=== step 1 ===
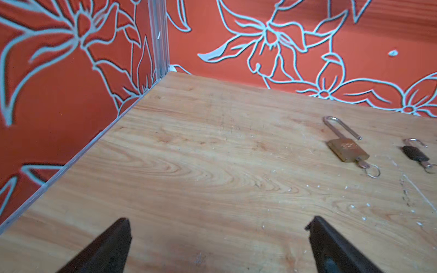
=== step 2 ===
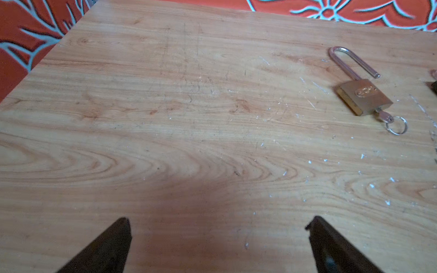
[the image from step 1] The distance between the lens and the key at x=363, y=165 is 33.6 cm.
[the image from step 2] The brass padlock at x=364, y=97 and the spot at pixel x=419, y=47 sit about 23.5 cm from each other.
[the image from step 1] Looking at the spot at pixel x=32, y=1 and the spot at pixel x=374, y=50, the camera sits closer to the spot at pixel x=32, y=1.
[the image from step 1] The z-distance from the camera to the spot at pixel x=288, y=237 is 24.0 cm.
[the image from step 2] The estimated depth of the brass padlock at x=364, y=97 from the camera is 24.0 cm.
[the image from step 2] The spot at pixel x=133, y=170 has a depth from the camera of 18.8 cm.
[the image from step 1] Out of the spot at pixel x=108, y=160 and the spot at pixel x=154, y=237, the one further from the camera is the spot at pixel x=108, y=160.
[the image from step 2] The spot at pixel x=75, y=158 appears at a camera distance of 18.9 cm.
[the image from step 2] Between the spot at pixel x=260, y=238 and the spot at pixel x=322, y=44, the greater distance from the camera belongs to the spot at pixel x=322, y=44.
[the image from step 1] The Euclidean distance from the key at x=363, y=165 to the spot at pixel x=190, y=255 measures 32.4 cm.
